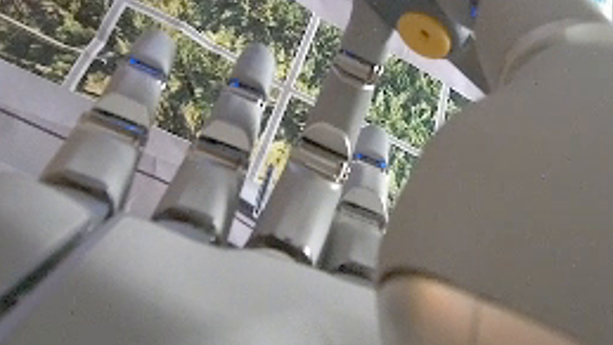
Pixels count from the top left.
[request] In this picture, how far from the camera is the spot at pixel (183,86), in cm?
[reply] 56.5 cm
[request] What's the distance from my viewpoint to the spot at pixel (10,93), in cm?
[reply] 51.0 cm
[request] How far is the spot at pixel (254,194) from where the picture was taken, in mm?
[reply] 558 mm
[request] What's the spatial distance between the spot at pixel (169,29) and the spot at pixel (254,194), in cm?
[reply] 19.3 cm
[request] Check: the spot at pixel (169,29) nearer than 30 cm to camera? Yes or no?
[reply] No
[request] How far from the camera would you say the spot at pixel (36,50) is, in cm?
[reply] 53.2 cm
